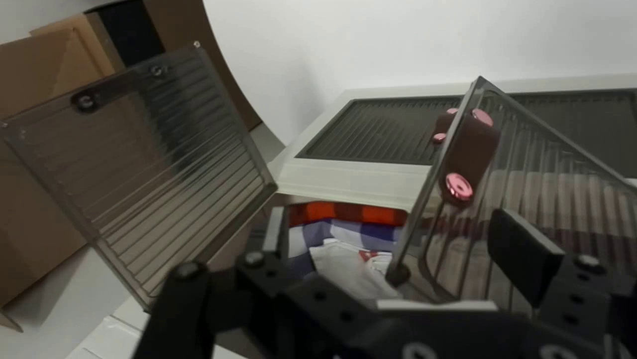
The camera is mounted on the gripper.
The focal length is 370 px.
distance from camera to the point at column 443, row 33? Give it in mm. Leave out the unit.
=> 559
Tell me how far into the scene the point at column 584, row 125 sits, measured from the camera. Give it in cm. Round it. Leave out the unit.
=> 42
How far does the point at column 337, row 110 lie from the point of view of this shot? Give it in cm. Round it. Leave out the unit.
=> 63
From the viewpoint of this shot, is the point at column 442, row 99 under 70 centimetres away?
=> Yes.
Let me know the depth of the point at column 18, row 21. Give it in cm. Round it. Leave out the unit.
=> 87
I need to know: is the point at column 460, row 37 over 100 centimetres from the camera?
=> No.
